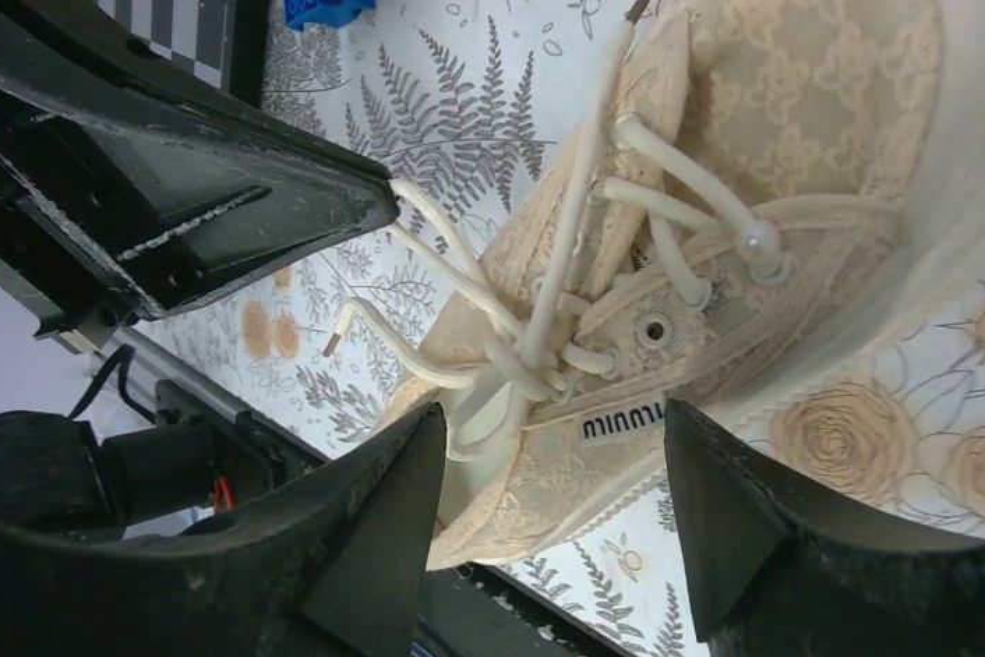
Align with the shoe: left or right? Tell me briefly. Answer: Going by the photo, right.
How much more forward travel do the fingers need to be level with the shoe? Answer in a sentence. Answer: I'd say 2.3 cm.
